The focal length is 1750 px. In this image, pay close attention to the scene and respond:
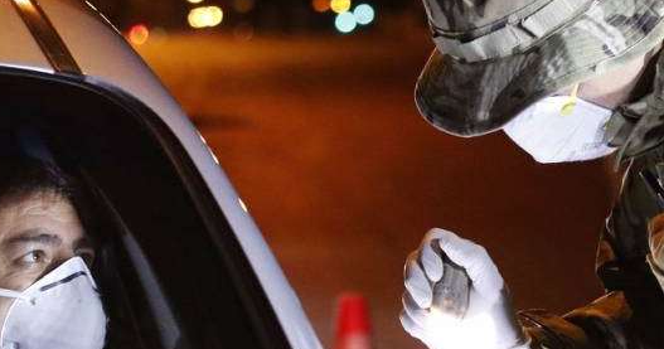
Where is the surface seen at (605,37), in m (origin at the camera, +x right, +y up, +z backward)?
(0.33, 0.16, -2.08)

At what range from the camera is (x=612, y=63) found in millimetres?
2076

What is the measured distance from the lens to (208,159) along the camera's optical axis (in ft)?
6.71

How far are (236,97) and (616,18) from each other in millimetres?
22168

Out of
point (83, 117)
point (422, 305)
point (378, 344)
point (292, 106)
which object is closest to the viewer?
point (83, 117)

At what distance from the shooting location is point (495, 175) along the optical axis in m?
13.8

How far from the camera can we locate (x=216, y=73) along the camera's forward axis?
3062cm

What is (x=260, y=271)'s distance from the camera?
1.87 meters

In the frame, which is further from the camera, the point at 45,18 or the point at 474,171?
the point at 474,171

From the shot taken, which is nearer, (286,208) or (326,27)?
(286,208)

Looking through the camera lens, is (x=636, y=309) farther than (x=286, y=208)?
No

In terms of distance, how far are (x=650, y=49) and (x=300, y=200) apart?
10.2 metres

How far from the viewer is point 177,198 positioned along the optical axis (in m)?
2.01

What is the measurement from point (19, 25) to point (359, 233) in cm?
838

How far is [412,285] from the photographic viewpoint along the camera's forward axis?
264cm

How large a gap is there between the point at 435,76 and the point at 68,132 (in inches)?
19.4

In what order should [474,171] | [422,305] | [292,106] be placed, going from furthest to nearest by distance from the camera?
[292,106]
[474,171]
[422,305]

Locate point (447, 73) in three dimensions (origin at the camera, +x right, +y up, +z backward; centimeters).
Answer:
(15, 13, -226)

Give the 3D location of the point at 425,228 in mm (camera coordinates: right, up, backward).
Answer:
(575, -334, -10809)

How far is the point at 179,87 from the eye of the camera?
2579cm

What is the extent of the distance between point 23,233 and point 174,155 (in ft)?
0.87

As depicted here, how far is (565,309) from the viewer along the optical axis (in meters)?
7.69

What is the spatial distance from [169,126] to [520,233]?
8411mm
